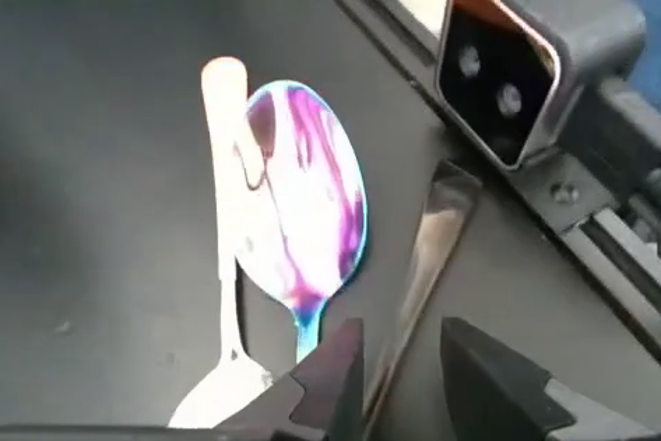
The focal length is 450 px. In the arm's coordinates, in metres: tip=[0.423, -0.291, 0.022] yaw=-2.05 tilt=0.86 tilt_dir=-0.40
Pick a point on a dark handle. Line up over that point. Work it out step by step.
Dark handle: at (421, 273)
Where the gripper would land: (402, 360)
Offset right in the image ≈ 0.007 m
Offset up in the image ≈ 0.025 m
Image right, in the arm's axes = (cos(yaw), sin(yaw)) = (cos(-2.05), sin(-2.05)) = (-0.461, -0.887)
Image up, in the arm's axes = (-sin(yaw), cos(yaw)) = (0.887, -0.461)
Move = offset right × image right + offset up × image up = 0.007 × (-0.461, -0.887) + 0.025 × (0.887, -0.461) = (0.019, -0.018) m
New position = tip + move = (0.423, -0.291) + (0.019, -0.018) = (0.442, -0.309) m
Distance to move = √(0.019² + (-0.018)²) = 0.026 m
Lined up before moving (within 0.02 m)? 0.026 ≥ 0.02, so no
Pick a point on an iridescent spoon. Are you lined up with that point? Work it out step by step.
Iridescent spoon: at (312, 210)
Where the gripper would land: (402, 360)
Offset right in the image ≈ -0.025 m
Offset up in the image ≈ 0.041 m
Image right, in the arm's axes = (cos(yaw), sin(yaw)) = (cos(-2.05), sin(-2.05)) = (-0.461, -0.887)
Image up, in the arm's axes = (-sin(yaw), cos(yaw)) = (0.887, -0.461)
Move = offset right × image right + offset up × image up = -0.025 × (-0.461, -0.887) + 0.041 × (0.887, -0.461) = (0.048, 0.003) m
New position = tip + move = (0.423, -0.291) + (0.048, 0.003) = (0.471, -0.288) m
Distance to move = √(0.048² + 0.003²) = 0.048 m
Lined up (within 0.02 m)? 0.048 ≥ 0.02, so no
